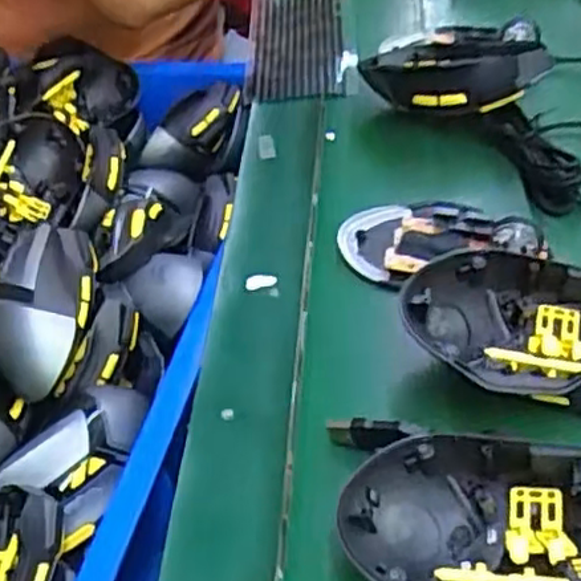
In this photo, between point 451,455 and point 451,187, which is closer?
point 451,455

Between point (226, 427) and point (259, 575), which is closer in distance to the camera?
point (259, 575)

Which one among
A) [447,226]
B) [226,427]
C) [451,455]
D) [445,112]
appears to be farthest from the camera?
[445,112]

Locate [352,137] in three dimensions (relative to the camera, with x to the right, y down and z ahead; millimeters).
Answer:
(40, -102, 568)

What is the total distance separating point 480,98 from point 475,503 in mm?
275

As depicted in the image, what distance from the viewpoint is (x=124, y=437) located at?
48.3cm

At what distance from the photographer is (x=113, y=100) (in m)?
0.714

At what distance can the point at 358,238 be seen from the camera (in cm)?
47.8

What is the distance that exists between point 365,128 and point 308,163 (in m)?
0.063

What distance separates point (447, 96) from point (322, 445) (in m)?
0.249

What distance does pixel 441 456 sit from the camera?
339 millimetres

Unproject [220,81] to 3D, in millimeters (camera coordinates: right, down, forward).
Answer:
(-62, -182, 735)

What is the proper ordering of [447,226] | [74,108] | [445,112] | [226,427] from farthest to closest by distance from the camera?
[74,108] → [445,112] → [447,226] → [226,427]

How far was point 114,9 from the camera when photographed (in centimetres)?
77.1

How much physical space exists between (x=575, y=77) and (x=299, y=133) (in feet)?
0.596

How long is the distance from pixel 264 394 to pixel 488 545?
0.438ft

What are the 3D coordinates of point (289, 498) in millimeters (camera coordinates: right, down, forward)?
(0, 95, 376)

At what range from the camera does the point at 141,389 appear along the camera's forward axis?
52.3cm

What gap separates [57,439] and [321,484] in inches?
6.74

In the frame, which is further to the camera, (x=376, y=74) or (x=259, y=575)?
(x=376, y=74)

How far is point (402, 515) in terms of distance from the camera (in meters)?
0.347

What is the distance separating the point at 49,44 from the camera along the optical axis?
76.7 centimetres

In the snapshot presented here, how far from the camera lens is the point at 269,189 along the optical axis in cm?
53.0
